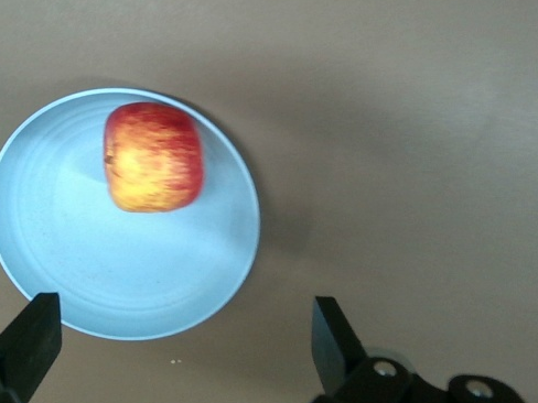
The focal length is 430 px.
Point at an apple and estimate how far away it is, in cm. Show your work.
Location: (151, 158)
Endpoints: (153, 102), (153, 211)
Span in the image = 211 - 102 = 109 px
True span: about 7.1 cm
Distance = focal length * true span / span in the image = 430 * 7.1 / 109 = 28.0 cm
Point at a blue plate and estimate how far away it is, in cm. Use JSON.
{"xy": [67, 254], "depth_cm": 34.2}
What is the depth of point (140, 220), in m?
0.335
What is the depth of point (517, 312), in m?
0.358
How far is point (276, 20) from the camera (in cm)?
29.9
